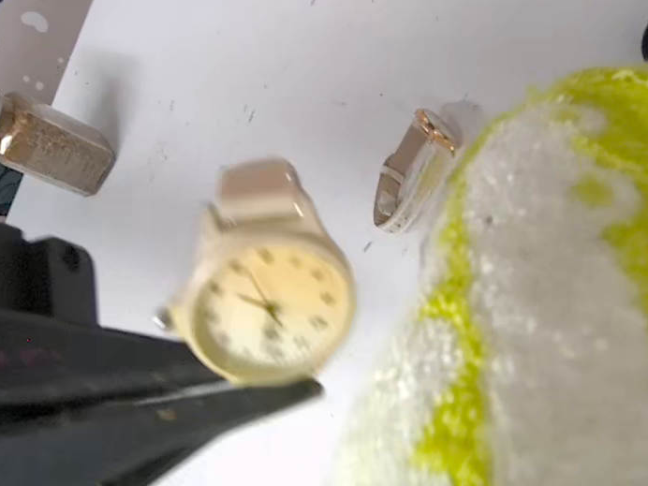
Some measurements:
Measuring each object's horizontal distance from the right edge of the image, which is closer, the spice jar or the beige watch?
(1) the spice jar
(2) the beige watch
Answer: (2) the beige watch
Sliding the spice jar straight sideways in the image until it meets the beige watch, which direction would it travel: left or right?
(1) right
(2) left
Answer: (1) right
Picture a shutter sliding up over the image from the bottom. Which gets covered first: the spice jar or the beige watch?
(1) the beige watch
(2) the spice jar
Answer: (1) the beige watch
Using a camera frame where z increases straight out from the lens, is the z value of the spice jar larger than that of the beige watch?
(1) no
(2) yes
Answer: (2) yes
In a depth map coloured red for near and blue for far, would the spice jar be redder than the beige watch?
(1) no
(2) yes
Answer: (1) no
